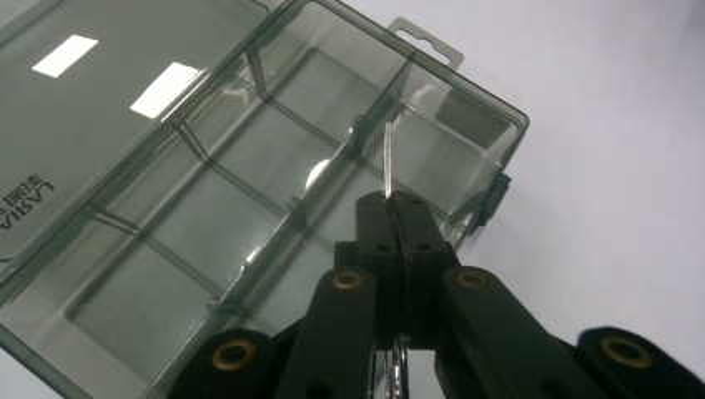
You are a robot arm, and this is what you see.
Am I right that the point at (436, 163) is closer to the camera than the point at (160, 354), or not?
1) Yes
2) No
2
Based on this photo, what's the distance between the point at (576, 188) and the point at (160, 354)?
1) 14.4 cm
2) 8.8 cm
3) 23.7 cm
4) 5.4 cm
3
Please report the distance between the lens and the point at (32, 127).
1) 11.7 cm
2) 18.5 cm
2
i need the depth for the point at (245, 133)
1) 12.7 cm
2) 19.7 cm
2
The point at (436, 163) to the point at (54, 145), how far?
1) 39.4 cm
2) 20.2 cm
2
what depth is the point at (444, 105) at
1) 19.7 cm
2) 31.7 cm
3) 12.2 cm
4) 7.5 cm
1
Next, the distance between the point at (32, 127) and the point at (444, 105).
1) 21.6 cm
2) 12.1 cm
1
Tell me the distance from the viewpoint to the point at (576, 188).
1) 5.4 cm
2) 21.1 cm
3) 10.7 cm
2
